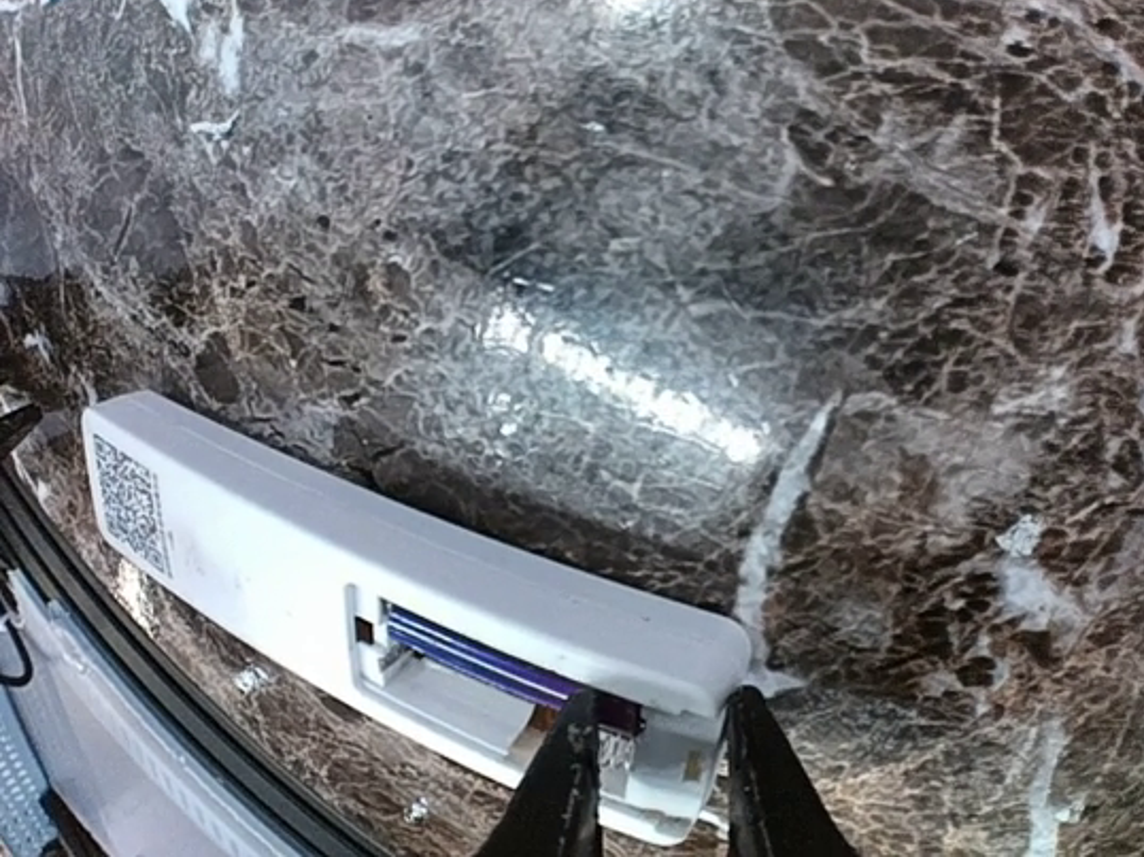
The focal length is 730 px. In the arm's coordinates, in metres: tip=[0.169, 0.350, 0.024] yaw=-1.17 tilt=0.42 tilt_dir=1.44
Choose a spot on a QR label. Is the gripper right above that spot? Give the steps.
QR label: at (130, 490)
Spot straight below the gripper: (697, 660)
Offset right in the picture ≈ -0.117 m
Offset up in the picture ≈ 0.015 m
Picture right, in the arm's axes = (cos(yaw), sin(yaw)) = (cos(-1.17), sin(-1.17)) = (0.390, -0.921)
Picture up, in the arm's axes = (-sin(yaw), cos(yaw)) = (0.921, 0.390)
Move = offset right * picture right + offset up * picture up = -0.117 * (0.390, -0.921) + 0.015 * (0.921, 0.390) = (-0.032, 0.114) m
Target = tip + move = (0.169, 0.350) + (-0.032, 0.114) = (0.137, 0.464) m
Distance to move = sqrt((-0.032)^2 + 0.114^2) = 0.118 m
Lined up (within 0.02 m)? 0.118 >= 0.02, so no
